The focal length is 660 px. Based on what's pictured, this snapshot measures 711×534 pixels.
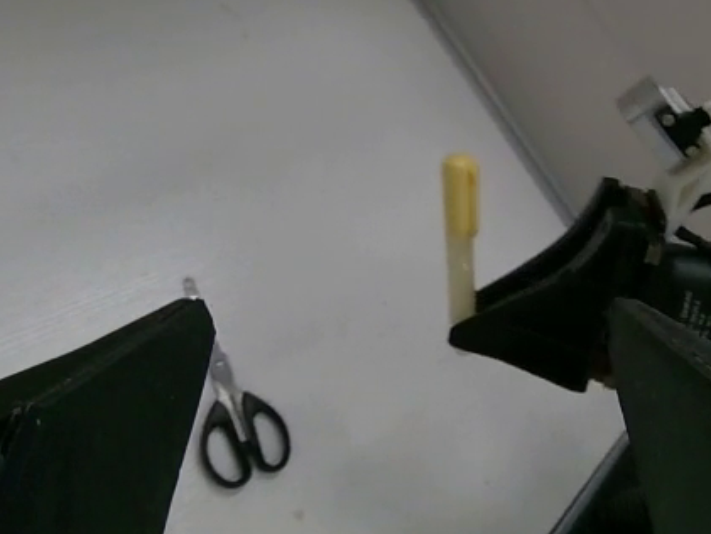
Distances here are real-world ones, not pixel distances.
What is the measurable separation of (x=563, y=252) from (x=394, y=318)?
257 mm

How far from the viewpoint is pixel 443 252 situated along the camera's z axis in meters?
0.661

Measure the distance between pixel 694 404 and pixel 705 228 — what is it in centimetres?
74.9

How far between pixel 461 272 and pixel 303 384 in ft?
0.706

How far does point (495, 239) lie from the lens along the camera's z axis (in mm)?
709

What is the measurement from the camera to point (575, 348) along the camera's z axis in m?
0.342

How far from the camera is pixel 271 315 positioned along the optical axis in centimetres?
54.1

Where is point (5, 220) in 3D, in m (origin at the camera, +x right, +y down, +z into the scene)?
(-0.235, -0.032, 0.473)

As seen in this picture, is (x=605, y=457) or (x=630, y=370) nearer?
(x=630, y=370)

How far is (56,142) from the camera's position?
512mm

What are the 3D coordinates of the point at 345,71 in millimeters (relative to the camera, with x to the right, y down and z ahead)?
(-10, -206, 697)

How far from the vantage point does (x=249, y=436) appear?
0.489 m

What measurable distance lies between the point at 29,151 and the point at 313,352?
25.6cm

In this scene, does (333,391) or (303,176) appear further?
(303,176)

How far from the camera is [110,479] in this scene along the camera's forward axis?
0.111 meters

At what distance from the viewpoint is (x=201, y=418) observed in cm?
48.2

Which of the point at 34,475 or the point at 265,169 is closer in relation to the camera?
the point at 34,475

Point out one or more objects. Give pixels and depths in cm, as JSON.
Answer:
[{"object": "highlighter", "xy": [461, 230], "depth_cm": 34.8}]
